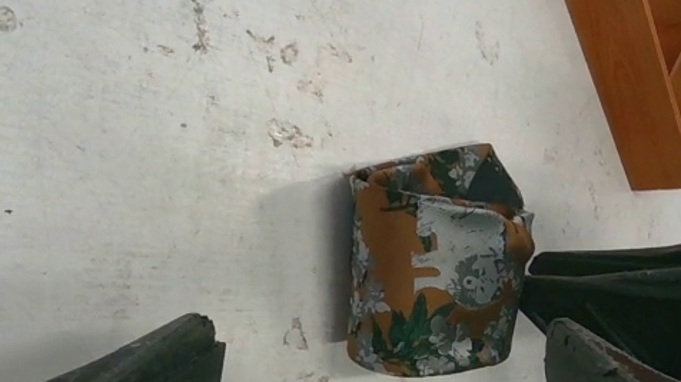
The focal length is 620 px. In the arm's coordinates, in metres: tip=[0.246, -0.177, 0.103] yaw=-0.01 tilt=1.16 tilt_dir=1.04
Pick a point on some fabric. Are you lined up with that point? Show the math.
Fabric: at (442, 242)
Where the gripper would land if it went straight down: (179, 312)
Error right in the image ≈ 0.075 m
Error up in the image ≈ 0.026 m
Image right, in the arm's axes = (cos(yaw), sin(yaw)) = (cos(-0.01), sin(-0.01)) = (1.000, -0.010)
Image up, in the arm's axes = (-sin(yaw), cos(yaw)) = (0.010, 1.000)
Move = error right · image right + error up · image up = 0.075 · (1.000, -0.010) + 0.026 · (0.010, 1.000) = (0.075, 0.025) m
Target = tip + move = (0.246, -0.177) + (0.075, 0.025) = (0.321, -0.152) m
Distance to move = √(0.075² + 0.025²) = 0.079 m
Lined up (within 0.02 m)? 0.079 ≥ 0.02, so no
